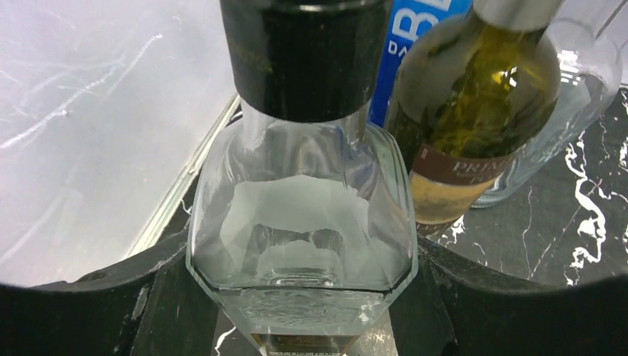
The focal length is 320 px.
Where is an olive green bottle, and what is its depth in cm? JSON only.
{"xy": [476, 89], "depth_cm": 13.2}
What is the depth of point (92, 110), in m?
0.26
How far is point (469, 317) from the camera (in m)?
0.07
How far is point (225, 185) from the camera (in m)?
0.09
